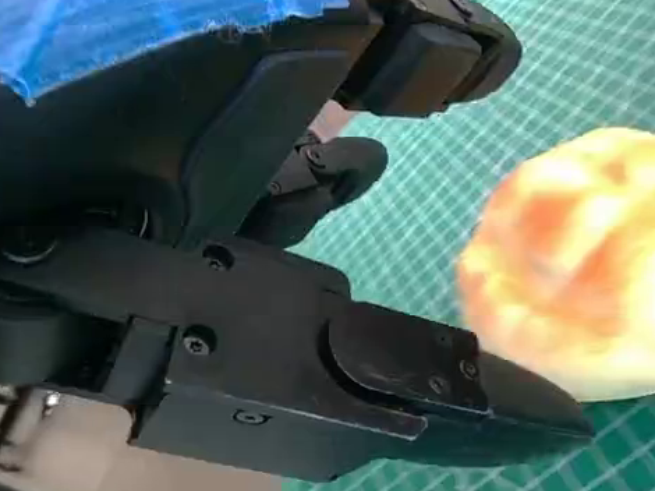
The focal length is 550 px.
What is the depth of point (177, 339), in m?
0.065
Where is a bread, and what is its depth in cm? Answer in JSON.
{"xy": [608, 264], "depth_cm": 13.1}
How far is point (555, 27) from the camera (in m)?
0.269
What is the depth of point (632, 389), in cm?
13.7
